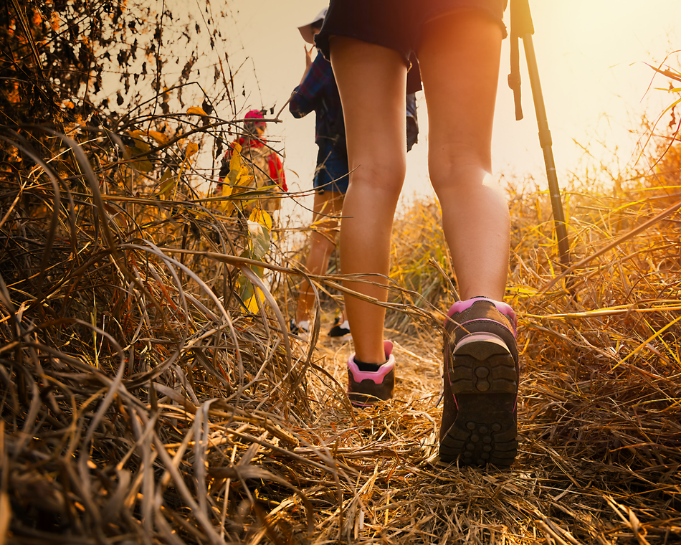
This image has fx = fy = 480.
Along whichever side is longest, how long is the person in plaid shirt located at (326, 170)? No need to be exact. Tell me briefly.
Somewhere around 154 cm.
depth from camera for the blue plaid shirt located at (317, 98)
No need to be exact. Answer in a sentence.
That's 221 cm.
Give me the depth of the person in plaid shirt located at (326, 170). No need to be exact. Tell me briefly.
Somewhere near 231 cm.
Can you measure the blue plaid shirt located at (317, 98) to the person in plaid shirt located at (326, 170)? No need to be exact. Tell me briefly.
Looks like 33 cm.
